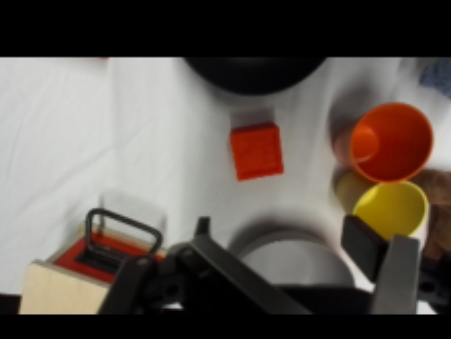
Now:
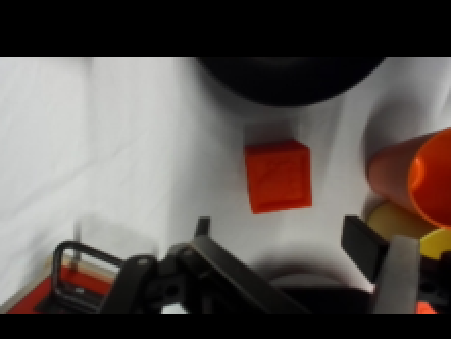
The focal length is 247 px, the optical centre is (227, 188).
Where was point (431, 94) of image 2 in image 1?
[381, 80]
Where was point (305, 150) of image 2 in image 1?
[275, 128]
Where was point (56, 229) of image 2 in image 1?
[84, 202]
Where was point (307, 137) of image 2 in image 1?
[281, 119]
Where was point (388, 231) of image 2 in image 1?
[347, 192]
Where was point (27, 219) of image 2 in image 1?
[62, 194]
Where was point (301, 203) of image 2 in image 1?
[274, 170]
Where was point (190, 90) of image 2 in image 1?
[186, 85]
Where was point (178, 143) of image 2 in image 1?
[178, 129]
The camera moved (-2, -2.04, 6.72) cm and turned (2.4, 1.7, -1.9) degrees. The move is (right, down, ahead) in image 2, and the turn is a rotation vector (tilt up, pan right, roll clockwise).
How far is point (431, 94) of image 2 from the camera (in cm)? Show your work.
Match in image 1: (381, 80)
Lens distortion: small
Corrected for the turn = (381, 80) rotated by (-2.4, -1.7, 1.9) degrees = (372, 99)
Parallax in x = 372 − 431 = -59 px
Pixels from centre = 372 − 227 = 145 px
Depth = (focal length × move right − pixels from centre × move ahead) ÷ parallax = (247 × (-2) − 145 × 6.72) ÷ (-59) = (-494 − 974.4) ÷ (-59) = -1468.4 ÷ (-59) = 24.9 cm
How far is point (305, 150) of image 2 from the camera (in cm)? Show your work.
Match in image 1: (275, 128)
Lens distortion: small
Corrected for the turn = (275, 128) rotated by (-2.4, -1.7, 1.9) degrees = (269, 141)
Parallax in x = 269 − 305 = -36 px
Pixels from centre = 269 − 227 = 42 px
Depth = (focal length × move right − pixels from centre × move ahead) ÷ parallax = (247 × (-2) − 42 × 6.72) ÷ (-36) = (-494 − 282.24) ÷ (-36) = -776.24 ÷ (-36) = 21.6 cm
